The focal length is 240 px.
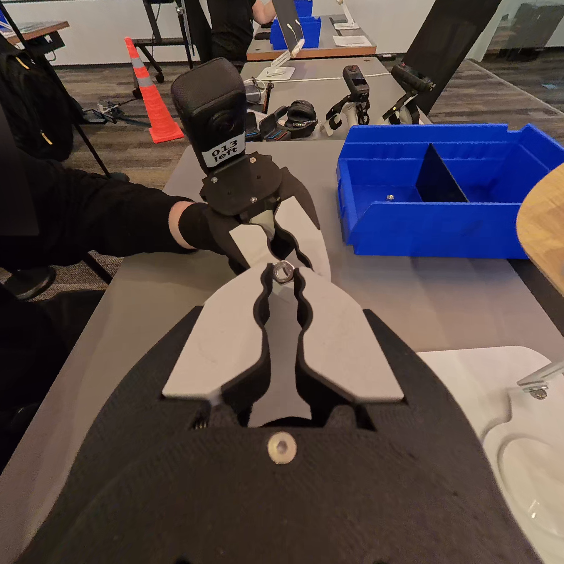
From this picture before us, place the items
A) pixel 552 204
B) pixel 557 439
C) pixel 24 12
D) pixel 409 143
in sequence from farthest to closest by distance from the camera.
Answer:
pixel 24 12 > pixel 409 143 > pixel 557 439 > pixel 552 204

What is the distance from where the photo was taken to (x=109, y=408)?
61 mm

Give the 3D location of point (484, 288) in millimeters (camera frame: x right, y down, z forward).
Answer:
(270, 8, 316)

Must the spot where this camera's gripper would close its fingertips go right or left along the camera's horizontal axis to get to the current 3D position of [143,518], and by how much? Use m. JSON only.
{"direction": "left", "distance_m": 0.025}

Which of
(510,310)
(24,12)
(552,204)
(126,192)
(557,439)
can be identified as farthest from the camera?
(24,12)

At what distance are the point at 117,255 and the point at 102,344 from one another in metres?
0.140

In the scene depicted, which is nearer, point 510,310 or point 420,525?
point 420,525

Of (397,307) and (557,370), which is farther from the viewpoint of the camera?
(397,307)

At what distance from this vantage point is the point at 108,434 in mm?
56

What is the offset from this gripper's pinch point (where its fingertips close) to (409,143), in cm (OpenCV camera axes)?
(21.5, -22.8, 25.8)

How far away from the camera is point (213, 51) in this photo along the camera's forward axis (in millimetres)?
1717

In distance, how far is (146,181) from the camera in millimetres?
1915

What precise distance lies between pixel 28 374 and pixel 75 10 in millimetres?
5708

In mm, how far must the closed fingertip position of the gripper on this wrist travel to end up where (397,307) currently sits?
220

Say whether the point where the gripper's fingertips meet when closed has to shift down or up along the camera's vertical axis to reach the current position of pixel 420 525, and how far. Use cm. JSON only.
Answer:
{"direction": "down", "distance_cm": 4.9}

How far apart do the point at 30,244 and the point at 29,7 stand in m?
5.921

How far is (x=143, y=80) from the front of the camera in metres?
2.011

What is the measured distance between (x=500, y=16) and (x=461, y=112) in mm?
2285

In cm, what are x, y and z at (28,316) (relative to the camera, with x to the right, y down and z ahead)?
(-35.1, 4.7, 32.8)

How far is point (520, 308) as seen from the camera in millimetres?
297

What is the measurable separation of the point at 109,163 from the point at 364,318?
2780mm

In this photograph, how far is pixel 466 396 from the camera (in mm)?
237

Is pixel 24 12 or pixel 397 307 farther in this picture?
pixel 24 12

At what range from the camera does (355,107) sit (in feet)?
2.321

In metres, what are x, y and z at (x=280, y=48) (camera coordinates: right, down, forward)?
(-0.008, -1.372, 1.388)

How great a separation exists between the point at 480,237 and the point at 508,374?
0.168 m

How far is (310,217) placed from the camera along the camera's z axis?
0.206 meters
